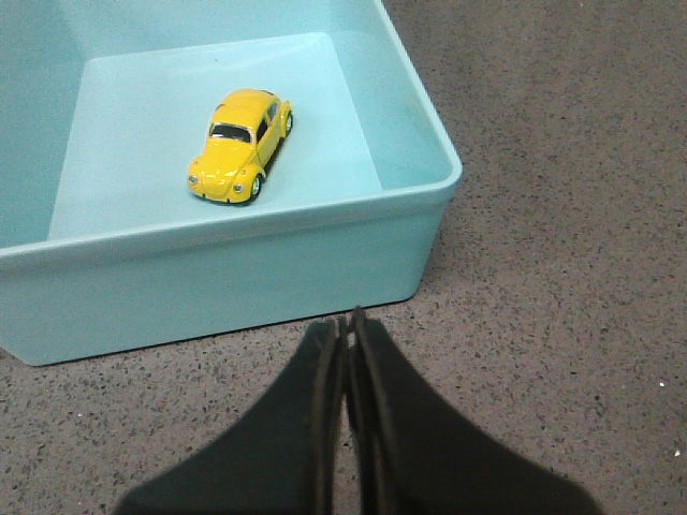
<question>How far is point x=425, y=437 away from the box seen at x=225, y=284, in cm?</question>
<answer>19.3 centimeters</answer>
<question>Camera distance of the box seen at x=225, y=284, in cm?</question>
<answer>25.2 centimeters</answer>
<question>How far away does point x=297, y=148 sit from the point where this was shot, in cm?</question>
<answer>39.0 centimeters</answer>
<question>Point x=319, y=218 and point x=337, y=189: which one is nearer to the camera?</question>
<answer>point x=319, y=218</answer>
